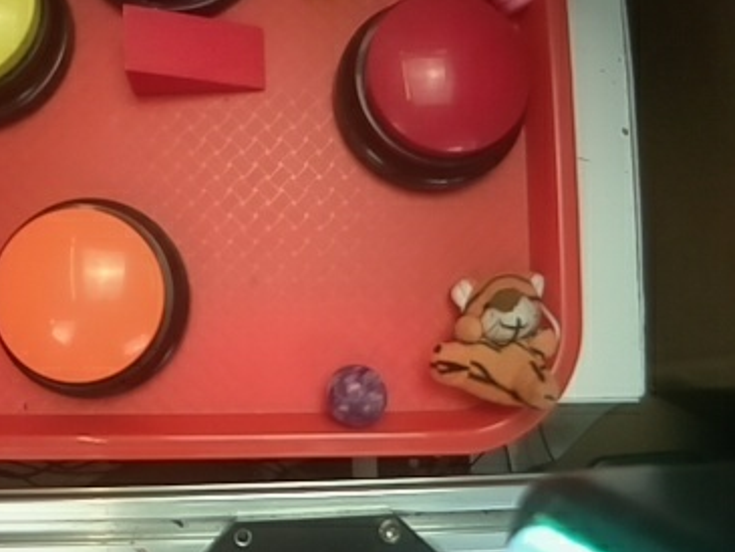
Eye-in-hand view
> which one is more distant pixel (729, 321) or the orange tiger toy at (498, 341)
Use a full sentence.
Of the two, pixel (729, 321) and the orange tiger toy at (498, 341), the farther is pixel (729, 321).
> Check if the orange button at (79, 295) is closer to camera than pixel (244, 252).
Yes.
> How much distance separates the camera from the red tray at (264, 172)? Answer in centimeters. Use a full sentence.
In camera coordinates, the red tray at (264, 172) has a depth of 31.1 centimeters.
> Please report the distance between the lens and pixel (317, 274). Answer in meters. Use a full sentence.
From where the picture was taken, pixel (317, 274) is about 0.308 meters away.
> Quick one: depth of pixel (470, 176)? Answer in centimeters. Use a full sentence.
Pixel (470, 176) sits 31.3 centimeters from the camera.
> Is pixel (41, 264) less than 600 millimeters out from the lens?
Yes.
